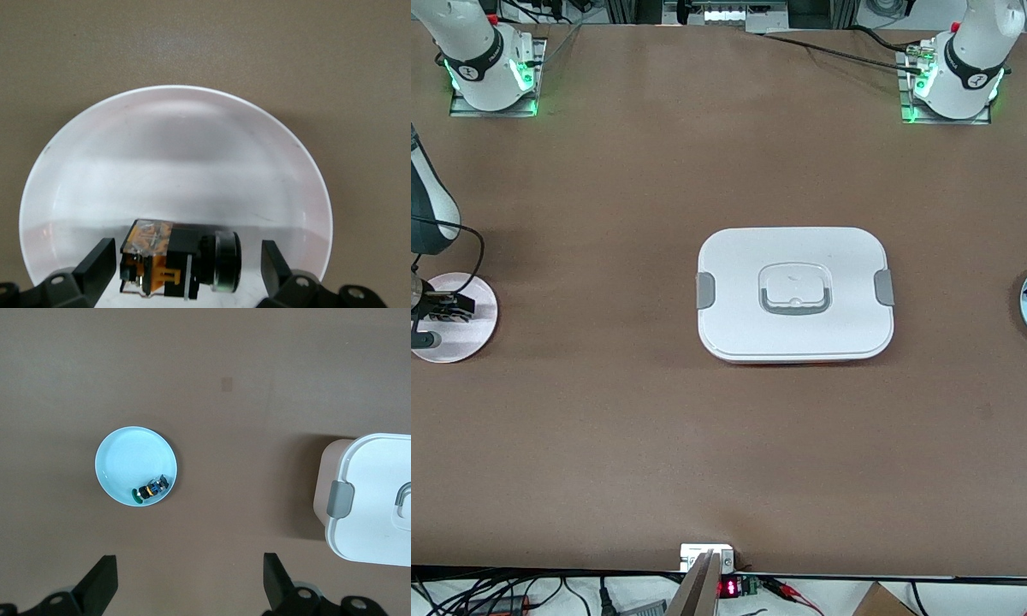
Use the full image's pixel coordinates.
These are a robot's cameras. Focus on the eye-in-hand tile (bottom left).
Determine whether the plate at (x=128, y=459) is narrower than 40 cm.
Yes
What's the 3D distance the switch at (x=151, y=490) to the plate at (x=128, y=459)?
9.1 cm
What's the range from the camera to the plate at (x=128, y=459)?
57.0 cm
